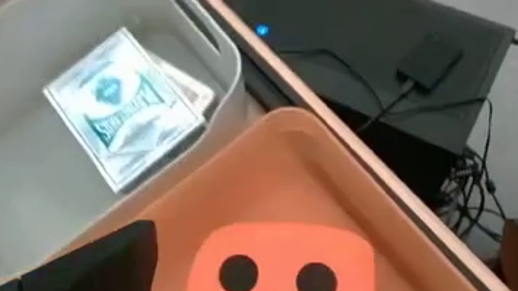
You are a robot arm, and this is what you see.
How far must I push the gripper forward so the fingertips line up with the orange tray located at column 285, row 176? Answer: ~170 millimeters
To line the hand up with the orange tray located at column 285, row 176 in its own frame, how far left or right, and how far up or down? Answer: 9 millimeters to the left; 56 millimeters down
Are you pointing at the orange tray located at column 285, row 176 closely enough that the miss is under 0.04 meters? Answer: nope
